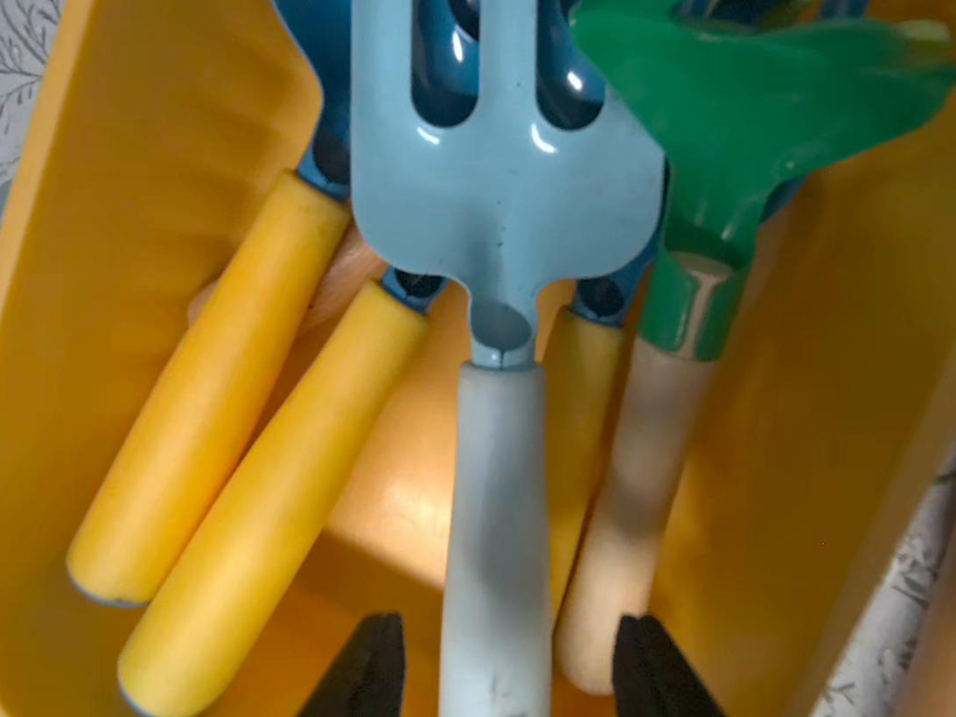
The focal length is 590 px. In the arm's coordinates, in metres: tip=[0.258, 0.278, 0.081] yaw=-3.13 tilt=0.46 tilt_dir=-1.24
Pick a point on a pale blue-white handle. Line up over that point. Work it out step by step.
Pale blue-white handle: at (496, 615)
Where the gripper would land: (538, 575)
Offset right in the image: about -0.008 m
Offset up in the image: about -0.006 m
Image right, in the arm's axes = (cos(yaw), sin(yaw)) = (cos(-3.13), sin(-3.13)) = (-1.000, -0.012)
Image up, in the arm's axes = (-sin(yaw), cos(yaw)) = (0.012, -1.000)
Move = offset right * image right + offset up * image up = -0.008 * (-1.000, -0.012) + (-0.006) * (0.012, -1.000) = (0.008, 0.006) m
Target = tip + move = (0.258, 0.278) + (0.008, 0.006) = (0.266, 0.284) m
Distance to move = sqrt(0.008^2 + 0.006^2) = 0.010 m
Lined up before moving (within 0.02 m)? 0.010 < 0.02, so yes
